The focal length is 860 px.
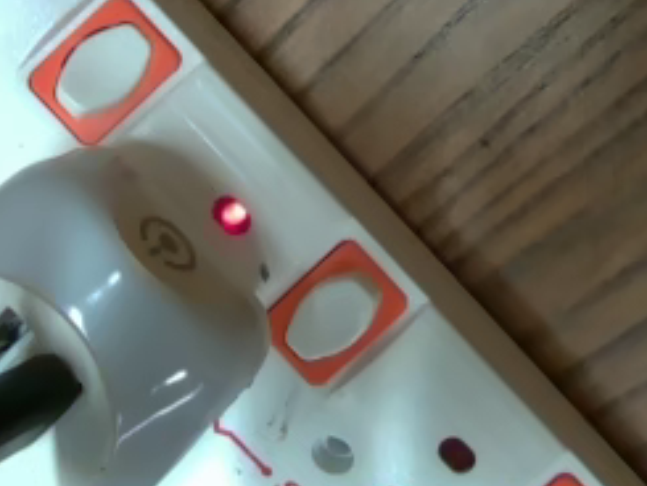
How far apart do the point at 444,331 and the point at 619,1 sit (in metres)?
0.062

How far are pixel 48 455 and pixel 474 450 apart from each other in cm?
6.7

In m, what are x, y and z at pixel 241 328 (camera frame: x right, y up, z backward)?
(-0.011, -0.012, -0.125)

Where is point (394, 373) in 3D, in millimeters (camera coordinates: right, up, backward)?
(12, -22, -144)

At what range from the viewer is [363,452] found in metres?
0.148

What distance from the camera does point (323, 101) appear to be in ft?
0.516

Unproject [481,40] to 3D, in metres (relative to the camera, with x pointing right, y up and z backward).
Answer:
(0.028, 0.035, -0.145)

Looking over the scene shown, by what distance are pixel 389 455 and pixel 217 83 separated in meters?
0.069

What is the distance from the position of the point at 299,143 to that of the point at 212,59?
0.020 m

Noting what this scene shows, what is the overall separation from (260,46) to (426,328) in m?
0.060

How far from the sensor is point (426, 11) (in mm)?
146

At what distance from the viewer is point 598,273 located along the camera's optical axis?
0.151m

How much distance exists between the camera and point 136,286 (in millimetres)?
115

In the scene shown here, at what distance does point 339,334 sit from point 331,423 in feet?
0.053

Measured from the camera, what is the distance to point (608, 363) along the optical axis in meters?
0.156

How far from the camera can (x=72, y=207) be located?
119mm

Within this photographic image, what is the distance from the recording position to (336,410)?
0.147 m

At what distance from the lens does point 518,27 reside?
0.142 m
